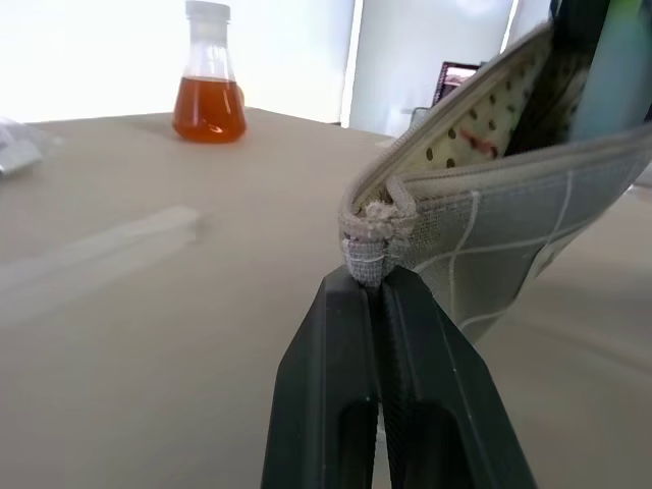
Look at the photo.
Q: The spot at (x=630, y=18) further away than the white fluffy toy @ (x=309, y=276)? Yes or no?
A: not in this picture
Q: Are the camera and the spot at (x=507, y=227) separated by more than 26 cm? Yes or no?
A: no
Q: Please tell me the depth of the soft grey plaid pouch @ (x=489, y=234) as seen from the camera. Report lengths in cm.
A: 10.4 cm
